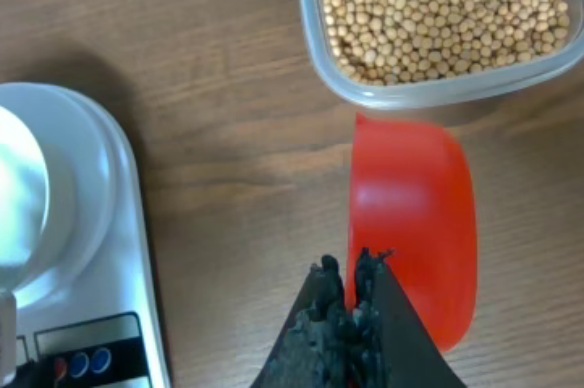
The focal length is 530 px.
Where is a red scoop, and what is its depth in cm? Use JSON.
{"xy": [413, 212], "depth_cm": 10.8}
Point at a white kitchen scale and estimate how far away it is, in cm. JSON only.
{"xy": [86, 316], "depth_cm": 31.6}
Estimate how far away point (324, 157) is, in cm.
34.5
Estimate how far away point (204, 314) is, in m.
0.330
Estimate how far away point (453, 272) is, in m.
0.105
